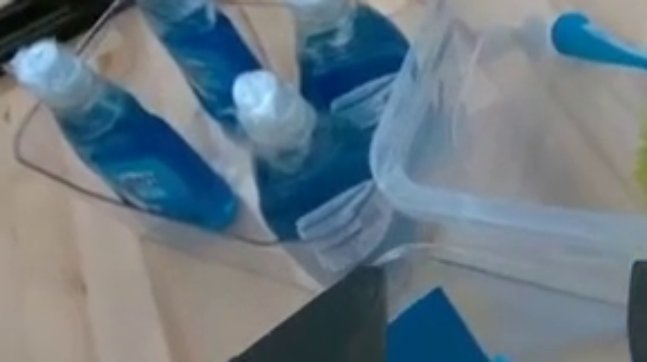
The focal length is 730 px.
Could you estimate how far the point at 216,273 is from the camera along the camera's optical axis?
1.666 feet

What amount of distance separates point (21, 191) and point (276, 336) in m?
0.591

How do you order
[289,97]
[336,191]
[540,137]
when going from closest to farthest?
[289,97], [336,191], [540,137]

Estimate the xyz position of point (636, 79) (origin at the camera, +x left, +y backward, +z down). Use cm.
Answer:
(-21.1, -46.3, -6.9)

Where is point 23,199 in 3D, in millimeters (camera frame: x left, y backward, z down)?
(232, -620, 15)

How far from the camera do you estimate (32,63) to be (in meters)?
0.410

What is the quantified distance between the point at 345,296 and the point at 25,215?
0.565m

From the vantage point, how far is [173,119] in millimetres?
608

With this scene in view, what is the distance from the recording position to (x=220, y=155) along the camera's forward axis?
0.567 metres

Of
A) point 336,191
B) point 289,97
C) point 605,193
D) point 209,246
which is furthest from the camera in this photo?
point 209,246

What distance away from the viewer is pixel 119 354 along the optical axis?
1.649ft

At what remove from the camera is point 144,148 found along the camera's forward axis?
451 mm

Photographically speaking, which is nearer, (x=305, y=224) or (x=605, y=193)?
(x=305, y=224)

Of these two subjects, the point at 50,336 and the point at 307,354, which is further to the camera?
the point at 50,336

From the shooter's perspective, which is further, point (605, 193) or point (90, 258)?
point (90, 258)

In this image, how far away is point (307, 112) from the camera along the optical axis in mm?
355

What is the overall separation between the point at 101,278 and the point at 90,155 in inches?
4.92

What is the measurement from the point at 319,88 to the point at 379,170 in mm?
121

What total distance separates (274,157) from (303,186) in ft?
0.078

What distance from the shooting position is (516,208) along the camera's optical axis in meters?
0.281

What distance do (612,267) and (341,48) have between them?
0.194 m

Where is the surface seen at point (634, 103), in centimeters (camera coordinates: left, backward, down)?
(-20.5, -45.3, -5.1)

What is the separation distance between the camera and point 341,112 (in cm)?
43.3
